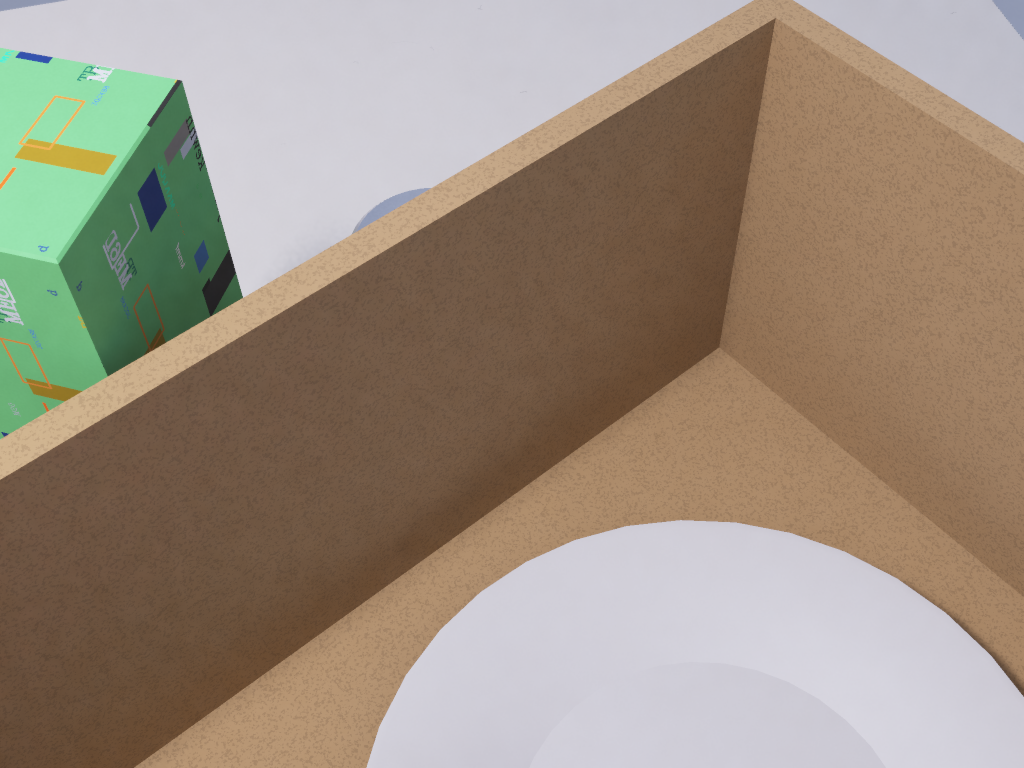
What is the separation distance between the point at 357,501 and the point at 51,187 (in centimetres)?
15.3

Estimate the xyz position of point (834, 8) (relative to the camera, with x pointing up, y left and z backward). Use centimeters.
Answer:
(20.0, -17.2, -68.7)

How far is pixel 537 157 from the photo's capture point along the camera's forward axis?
0.374m

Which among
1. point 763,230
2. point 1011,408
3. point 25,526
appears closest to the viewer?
point 25,526

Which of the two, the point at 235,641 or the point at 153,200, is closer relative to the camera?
the point at 153,200

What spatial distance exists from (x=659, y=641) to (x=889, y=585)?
83 millimetres

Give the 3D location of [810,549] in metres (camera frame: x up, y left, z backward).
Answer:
(-0.059, -0.107, -0.462)

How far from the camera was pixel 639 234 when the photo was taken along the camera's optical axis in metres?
0.439

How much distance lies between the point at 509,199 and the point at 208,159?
0.294 m

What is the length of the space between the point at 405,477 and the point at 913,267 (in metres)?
0.183

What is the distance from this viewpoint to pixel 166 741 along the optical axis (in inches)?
17.36

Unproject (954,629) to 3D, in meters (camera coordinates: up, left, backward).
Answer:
(-0.084, -0.152, -0.441)

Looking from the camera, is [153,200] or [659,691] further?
[659,691]

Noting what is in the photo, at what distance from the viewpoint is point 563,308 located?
0.436m

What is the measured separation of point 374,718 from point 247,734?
4.4cm

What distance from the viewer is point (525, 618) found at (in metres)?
0.452

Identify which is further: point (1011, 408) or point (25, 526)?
point (1011, 408)

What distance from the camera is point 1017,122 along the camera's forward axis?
24.78 inches

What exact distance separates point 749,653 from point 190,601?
19.3cm

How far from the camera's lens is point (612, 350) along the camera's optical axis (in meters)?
0.480

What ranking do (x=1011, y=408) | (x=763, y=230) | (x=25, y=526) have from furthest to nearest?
(x=763, y=230)
(x=1011, y=408)
(x=25, y=526)

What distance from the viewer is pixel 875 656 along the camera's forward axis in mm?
444

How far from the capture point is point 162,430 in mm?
337
